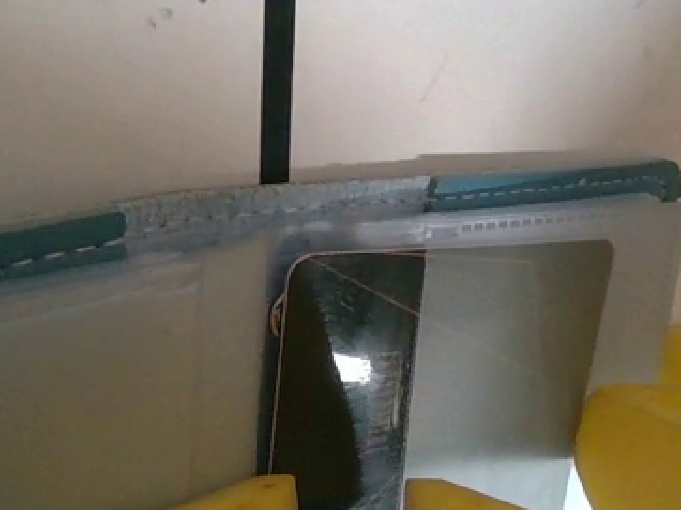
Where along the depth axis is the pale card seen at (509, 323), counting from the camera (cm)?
10.5 cm

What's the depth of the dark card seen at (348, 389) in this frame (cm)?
9.2 cm

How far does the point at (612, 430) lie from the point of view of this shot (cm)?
11.2 cm

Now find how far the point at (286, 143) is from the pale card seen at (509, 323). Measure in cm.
4.2 cm

